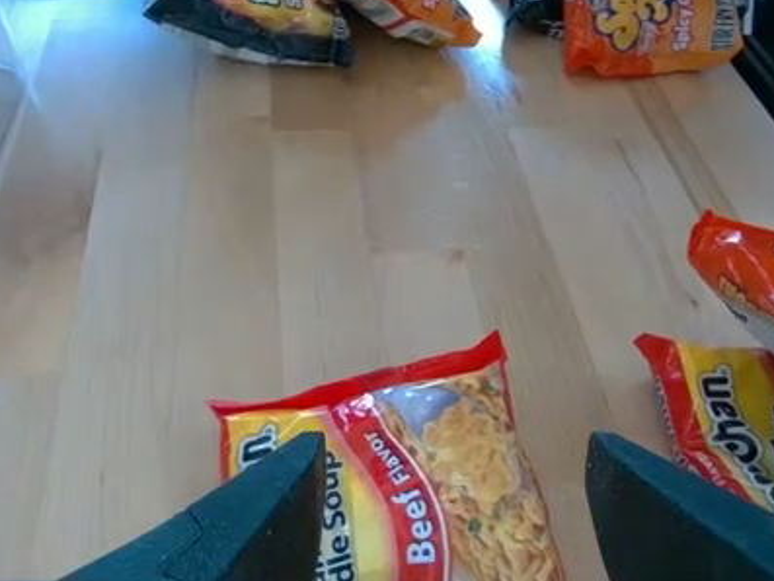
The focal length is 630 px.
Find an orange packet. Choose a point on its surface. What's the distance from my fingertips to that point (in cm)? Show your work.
Where the fingertips would meet: at (454, 456), depth ~ 11.0 cm
Orange packet: at (638, 30), depth ~ 41.2 cm
Forward = object depth - fingertip depth = 41.2 - 11.0 = 30.2 cm
Right of the fingertips ~ 14.9 cm
Down from the fingertips ~ -22.7 cm
Distance = sqrt(forward**2 + right**2 + down**2) = sqrt(30.2**2 + 14.9**2 + (-22.7)**2) = 40.6 cm
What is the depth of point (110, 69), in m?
0.392
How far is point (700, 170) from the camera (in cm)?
38.0
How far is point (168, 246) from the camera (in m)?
0.314
